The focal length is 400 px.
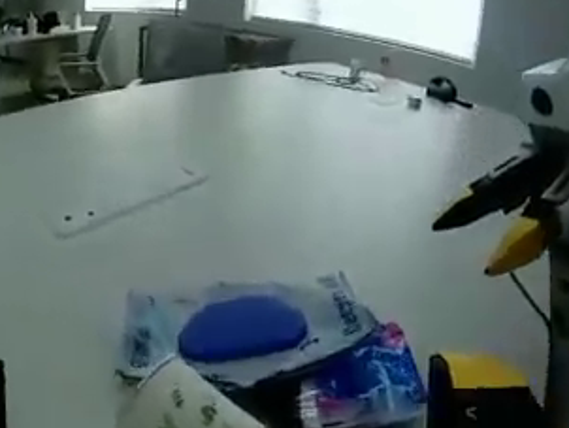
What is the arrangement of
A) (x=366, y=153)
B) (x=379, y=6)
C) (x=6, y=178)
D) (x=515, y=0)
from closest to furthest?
(x=6, y=178) < (x=366, y=153) < (x=515, y=0) < (x=379, y=6)

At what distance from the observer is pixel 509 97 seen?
6.692 feet

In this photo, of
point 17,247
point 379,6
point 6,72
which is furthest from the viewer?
point 6,72

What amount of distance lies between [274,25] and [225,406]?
2928mm

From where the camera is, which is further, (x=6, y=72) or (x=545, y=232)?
(x=6, y=72)

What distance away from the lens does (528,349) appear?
15.12 inches

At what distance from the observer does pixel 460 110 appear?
153.3 centimetres

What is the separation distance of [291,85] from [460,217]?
4.077 ft

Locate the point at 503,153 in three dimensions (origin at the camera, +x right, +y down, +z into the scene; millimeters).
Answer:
(673, -167, 1064)

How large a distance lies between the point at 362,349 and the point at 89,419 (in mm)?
225

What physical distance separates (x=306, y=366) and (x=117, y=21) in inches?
166.32

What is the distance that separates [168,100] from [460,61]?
6.224 ft

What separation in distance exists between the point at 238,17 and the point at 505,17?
1.992 m

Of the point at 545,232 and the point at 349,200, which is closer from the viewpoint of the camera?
the point at 545,232

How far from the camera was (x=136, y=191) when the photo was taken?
0.572 m

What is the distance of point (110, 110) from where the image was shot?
36.02 inches

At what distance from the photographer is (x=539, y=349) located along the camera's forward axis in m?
0.385

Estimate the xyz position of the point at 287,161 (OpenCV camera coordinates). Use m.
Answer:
(0.006, -0.100, 0.757)

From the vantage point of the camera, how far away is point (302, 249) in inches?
20.00

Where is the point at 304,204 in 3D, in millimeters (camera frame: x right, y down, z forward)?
(31, -14, 613)

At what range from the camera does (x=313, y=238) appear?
0.536 m

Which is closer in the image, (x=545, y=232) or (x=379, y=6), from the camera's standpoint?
(x=545, y=232)

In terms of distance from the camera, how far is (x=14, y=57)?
428.6 centimetres
